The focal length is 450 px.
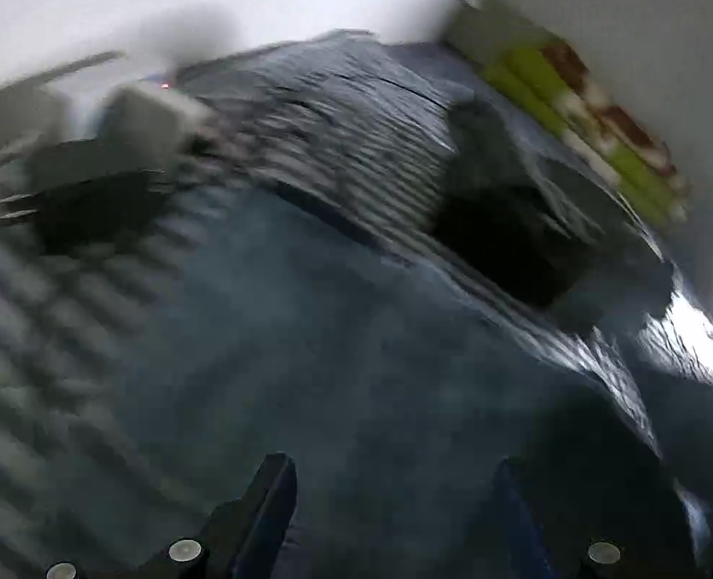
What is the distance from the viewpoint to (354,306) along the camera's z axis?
21.0cm

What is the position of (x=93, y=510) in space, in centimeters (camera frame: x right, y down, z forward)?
(-8.7, 6.7, 11.2)

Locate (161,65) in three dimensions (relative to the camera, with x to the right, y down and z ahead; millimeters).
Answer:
(-137, -158, 260)

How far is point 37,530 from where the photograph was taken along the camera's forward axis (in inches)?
4.05

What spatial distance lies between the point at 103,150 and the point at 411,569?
232mm

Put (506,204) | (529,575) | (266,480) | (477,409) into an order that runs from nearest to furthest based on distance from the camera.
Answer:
(529,575), (266,480), (477,409), (506,204)

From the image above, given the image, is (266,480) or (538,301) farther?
(538,301)

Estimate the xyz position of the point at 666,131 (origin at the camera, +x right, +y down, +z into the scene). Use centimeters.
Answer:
(114.5, -64.7, 130.3)

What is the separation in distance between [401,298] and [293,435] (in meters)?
0.092

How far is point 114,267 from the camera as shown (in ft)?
0.618

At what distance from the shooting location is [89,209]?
0.177 meters

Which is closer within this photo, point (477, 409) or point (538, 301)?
point (477, 409)

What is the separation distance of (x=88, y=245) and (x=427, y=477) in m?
0.190

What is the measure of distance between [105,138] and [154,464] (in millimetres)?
162

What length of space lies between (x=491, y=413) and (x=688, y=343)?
0.652 meters

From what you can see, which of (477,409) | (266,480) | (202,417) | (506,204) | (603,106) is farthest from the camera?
(603,106)

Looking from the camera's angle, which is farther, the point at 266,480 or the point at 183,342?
the point at 183,342

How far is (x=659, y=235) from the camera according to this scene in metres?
1.349

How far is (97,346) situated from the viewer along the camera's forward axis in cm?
16.0

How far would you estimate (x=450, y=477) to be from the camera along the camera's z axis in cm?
17.2

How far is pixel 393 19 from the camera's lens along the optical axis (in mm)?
855

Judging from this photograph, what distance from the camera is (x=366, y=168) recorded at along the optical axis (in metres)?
0.381

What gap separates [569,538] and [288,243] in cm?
17.2
